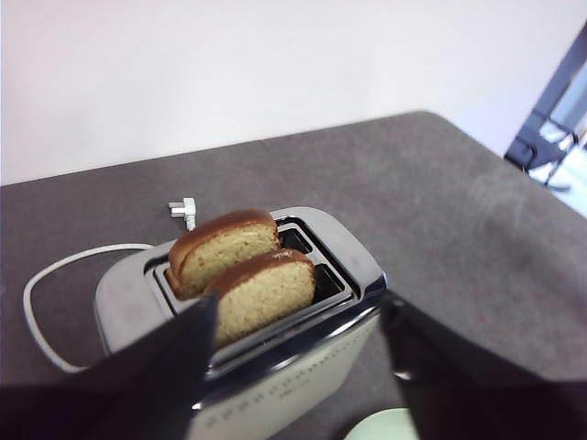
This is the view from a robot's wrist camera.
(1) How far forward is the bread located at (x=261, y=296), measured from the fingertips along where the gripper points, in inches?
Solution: 6.7 in.
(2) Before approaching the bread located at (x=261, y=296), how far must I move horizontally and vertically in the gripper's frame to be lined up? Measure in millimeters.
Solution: 30 mm to the left / 99 mm down.
